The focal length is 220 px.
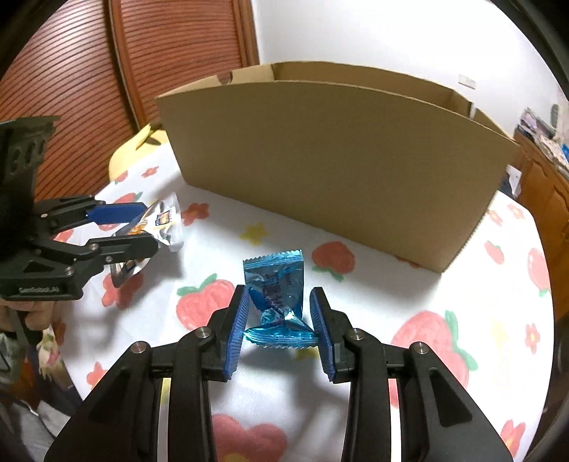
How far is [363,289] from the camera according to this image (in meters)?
0.146

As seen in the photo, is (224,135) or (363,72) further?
(363,72)

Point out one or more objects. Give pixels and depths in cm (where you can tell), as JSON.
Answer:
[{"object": "wooden slatted door", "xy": [160, 53]}, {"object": "blue candy wrapper", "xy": [276, 284], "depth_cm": 11.4}]

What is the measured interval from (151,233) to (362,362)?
14.9 cm

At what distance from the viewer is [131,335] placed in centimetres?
13.0

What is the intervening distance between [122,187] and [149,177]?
55mm

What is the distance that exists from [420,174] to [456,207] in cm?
3.3

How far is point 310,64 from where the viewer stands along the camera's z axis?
267 mm

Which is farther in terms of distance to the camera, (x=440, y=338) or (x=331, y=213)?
(x=331, y=213)

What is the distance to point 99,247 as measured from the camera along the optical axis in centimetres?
10.5

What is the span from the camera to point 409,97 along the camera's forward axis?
77mm

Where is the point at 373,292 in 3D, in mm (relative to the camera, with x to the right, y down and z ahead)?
(68, 41, 143)

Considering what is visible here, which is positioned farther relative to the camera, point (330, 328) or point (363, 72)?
point (363, 72)

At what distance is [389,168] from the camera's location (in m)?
0.112

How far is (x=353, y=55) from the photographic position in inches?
51.35

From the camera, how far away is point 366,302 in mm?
139

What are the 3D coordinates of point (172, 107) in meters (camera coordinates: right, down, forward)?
(-0.102, -0.124, 0.166)

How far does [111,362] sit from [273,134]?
0.214 m
